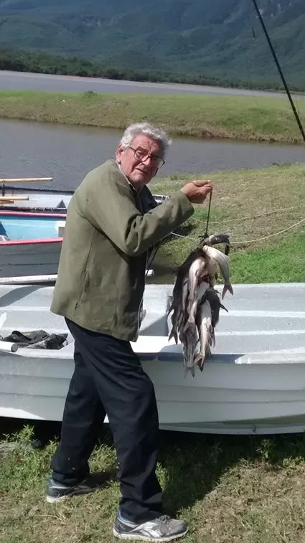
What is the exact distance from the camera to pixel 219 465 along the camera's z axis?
14.7 feet

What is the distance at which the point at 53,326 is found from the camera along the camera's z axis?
614 cm

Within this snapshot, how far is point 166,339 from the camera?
4912mm

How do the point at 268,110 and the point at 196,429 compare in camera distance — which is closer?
the point at 196,429

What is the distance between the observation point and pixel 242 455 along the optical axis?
460 cm

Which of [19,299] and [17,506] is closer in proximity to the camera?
[17,506]

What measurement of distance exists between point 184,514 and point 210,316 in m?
1.23

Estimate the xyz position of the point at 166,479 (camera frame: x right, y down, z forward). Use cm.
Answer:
(9, 141, 436)

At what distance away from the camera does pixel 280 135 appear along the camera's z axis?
38770 millimetres

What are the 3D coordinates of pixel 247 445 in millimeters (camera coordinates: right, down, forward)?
(705, 1283, 4744)

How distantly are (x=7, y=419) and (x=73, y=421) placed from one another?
1861 mm

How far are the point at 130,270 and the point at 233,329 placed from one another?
233 cm

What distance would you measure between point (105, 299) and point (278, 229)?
8112 mm

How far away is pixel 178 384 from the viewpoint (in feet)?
14.6

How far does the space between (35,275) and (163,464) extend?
547 cm

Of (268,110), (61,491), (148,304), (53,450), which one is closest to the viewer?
(61,491)

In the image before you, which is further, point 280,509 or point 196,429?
point 196,429

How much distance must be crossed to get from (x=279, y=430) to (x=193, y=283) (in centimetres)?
144

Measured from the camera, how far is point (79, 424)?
4005mm

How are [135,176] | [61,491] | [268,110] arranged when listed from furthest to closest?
1. [268,110]
2. [61,491]
3. [135,176]

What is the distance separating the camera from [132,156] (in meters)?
3.43

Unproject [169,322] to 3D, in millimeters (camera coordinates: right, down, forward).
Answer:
(154, 455, 5708)

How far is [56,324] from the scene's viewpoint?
6.15 m
